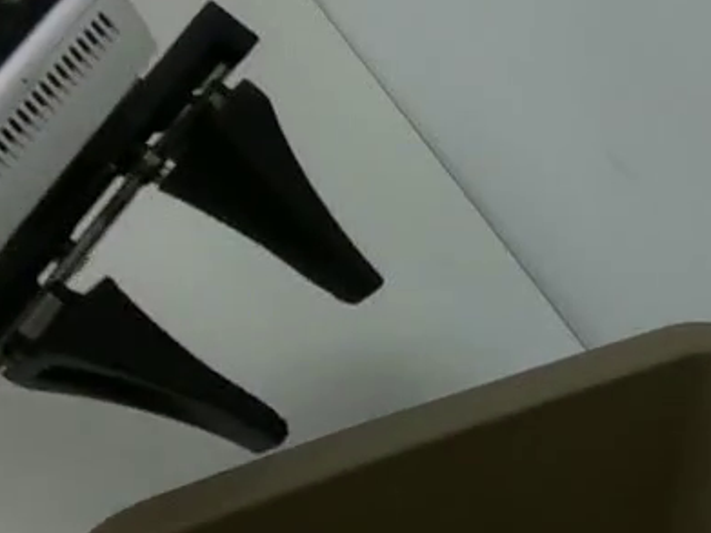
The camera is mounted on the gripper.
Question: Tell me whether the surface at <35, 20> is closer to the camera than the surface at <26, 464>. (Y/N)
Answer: Y

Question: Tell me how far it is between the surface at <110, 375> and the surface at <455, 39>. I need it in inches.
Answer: 10.0

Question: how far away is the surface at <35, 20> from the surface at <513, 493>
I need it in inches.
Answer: 7.9

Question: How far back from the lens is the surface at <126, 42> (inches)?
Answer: 17.0

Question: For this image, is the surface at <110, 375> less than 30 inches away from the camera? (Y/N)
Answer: Y

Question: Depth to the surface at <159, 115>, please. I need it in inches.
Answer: 19.6

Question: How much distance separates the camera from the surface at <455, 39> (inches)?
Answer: 26.8

